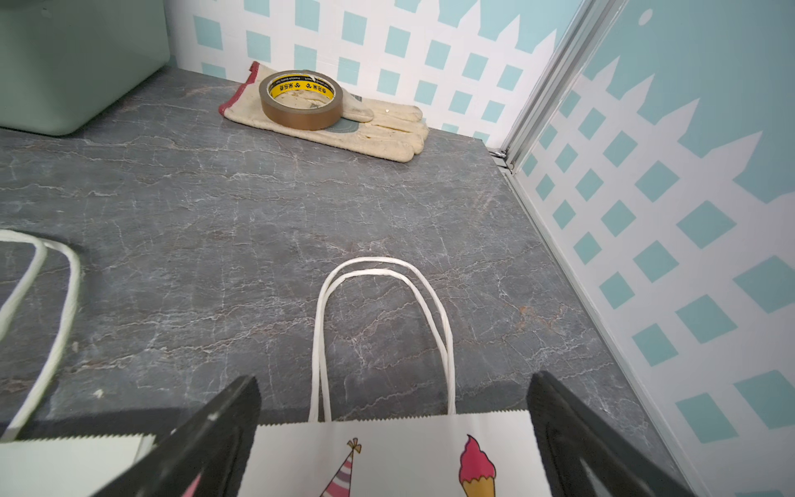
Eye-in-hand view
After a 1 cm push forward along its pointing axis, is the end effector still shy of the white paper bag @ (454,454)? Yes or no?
Yes.
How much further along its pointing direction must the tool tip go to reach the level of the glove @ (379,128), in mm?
Estimated 344 mm.
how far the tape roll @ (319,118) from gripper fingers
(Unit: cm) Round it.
Approximately 31 cm.
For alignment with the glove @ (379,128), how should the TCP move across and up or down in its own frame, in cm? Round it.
Go 2 cm left and 5 cm up.
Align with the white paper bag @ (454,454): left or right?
My answer: right.
